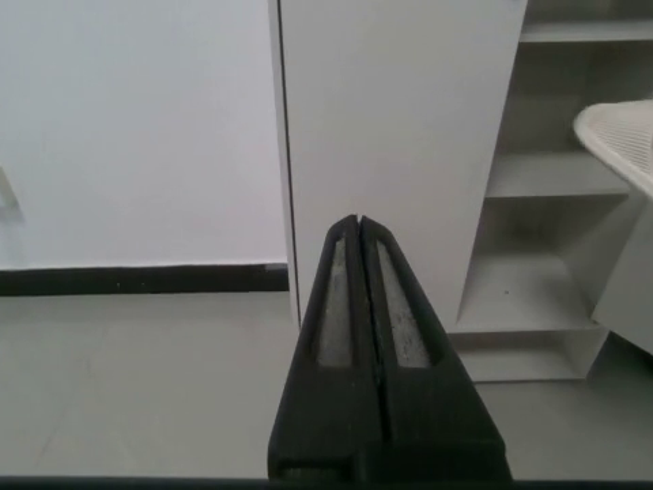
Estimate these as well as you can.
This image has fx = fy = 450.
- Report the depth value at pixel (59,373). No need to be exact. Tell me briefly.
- It's 73 cm away.
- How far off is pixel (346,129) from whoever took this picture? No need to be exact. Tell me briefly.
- About 46 cm from the camera.
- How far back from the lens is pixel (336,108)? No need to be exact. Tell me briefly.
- Looks like 45 cm.
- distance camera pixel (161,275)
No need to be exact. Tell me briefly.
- About 84 cm.
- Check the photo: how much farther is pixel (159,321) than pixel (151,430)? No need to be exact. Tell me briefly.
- Depth difference is 16 cm.
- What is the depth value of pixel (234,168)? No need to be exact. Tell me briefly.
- Approximately 74 cm.
